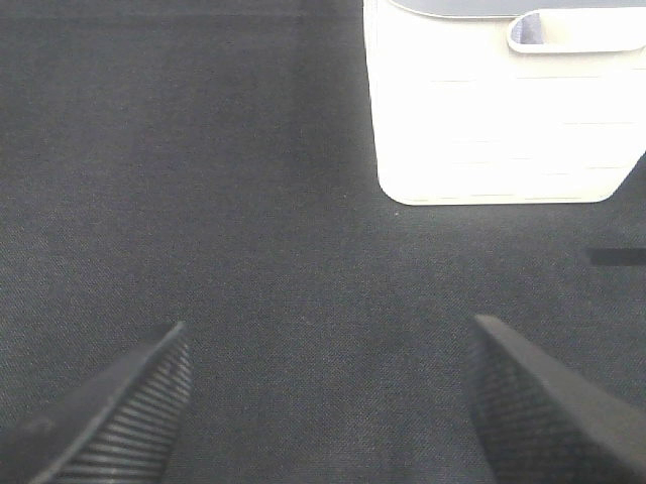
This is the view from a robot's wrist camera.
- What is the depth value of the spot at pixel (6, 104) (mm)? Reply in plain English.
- The estimated depth of the spot at pixel (6, 104) from the camera is 574 mm.
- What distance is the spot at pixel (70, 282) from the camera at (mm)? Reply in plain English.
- From the viewpoint of this photo, the spot at pixel (70, 282) is 421 mm away.
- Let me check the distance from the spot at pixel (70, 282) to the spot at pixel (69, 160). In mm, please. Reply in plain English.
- distance from the spot at pixel (70, 282) to the spot at pixel (69, 160) is roughly 154 mm
